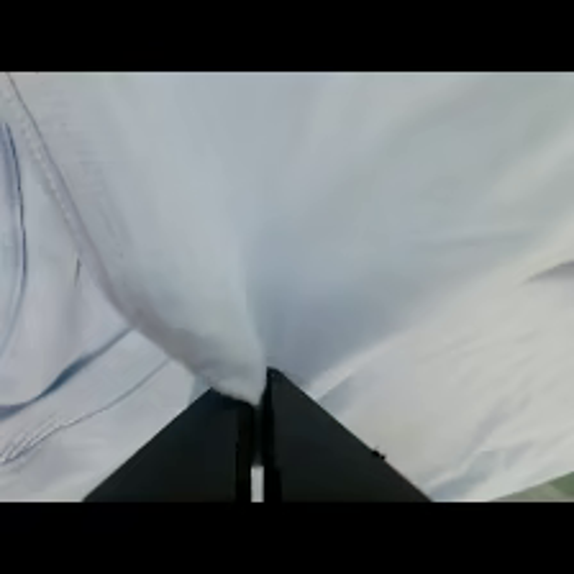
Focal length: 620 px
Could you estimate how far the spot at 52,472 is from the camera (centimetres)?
26.1
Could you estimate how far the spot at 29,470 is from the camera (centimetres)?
25.5
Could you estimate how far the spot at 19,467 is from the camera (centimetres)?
25.2
